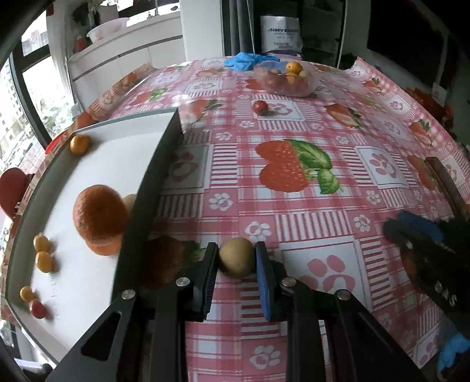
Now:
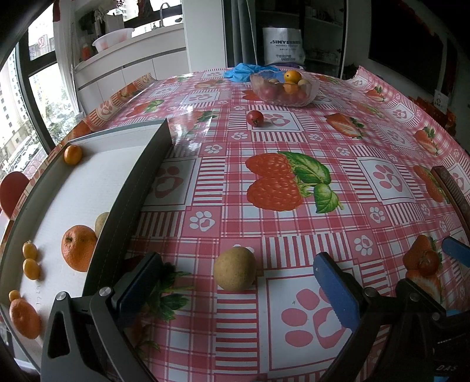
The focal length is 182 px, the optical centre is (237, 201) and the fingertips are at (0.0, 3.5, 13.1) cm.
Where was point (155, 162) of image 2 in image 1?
[170, 148]
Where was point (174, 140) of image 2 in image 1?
[184, 127]
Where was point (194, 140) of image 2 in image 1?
[203, 127]
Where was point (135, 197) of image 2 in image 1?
[156, 182]
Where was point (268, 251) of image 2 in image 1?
[281, 226]
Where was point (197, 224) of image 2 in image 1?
[216, 205]
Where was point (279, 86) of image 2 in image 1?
[282, 77]
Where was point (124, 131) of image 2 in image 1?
[134, 120]
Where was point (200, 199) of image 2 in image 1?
[217, 182]
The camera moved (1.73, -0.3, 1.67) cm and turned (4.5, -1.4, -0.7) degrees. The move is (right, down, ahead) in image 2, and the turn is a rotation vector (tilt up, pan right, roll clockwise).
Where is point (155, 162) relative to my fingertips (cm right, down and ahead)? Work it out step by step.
Same point in image 1: (170, 148)
Lens distortion: too large to triangulate
Depth ~ 17.1 cm
Right of the camera ~ -8.4 cm
Down from the camera ~ -4.0 cm
From the fingertips = (right, down, depth) - fingertips = (-8.4, -4.0, 17.1) - (0.0, 3.5, 13.1) = (-8.4, -7.5, 4.0) cm
If I closed now, would that point be between the fingertips? no
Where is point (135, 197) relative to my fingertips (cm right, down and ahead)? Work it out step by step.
Same point in image 1: (156, 182)
Lens distortion: too large to triangulate
Depth ~ 13.7 cm
Right of the camera ~ -8.6 cm
Down from the camera ~ -0.3 cm
From the fingertips = (right, down, depth) - fingertips = (-8.6, -0.3, 13.7) - (0.0, 3.5, 13.1) = (-8.6, -3.8, 0.6) cm
If I closed now, would that point be between the fingertips? no
